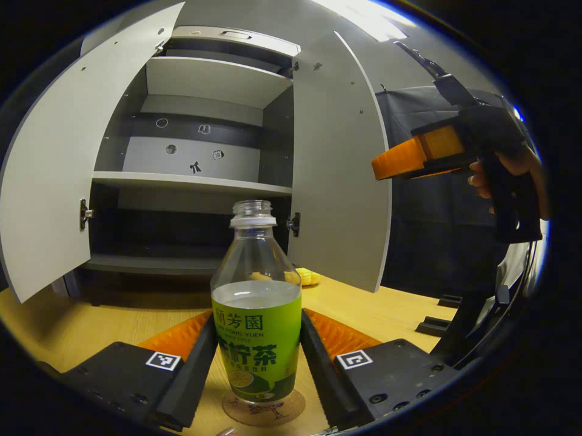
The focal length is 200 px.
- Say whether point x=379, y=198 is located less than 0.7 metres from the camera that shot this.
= Yes.
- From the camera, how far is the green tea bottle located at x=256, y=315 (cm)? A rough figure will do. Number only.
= 9
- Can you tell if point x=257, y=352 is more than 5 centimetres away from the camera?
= Yes.
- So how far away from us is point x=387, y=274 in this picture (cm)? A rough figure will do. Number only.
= 102
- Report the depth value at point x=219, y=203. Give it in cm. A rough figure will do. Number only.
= 63
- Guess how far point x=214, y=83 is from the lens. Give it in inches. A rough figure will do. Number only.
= 20
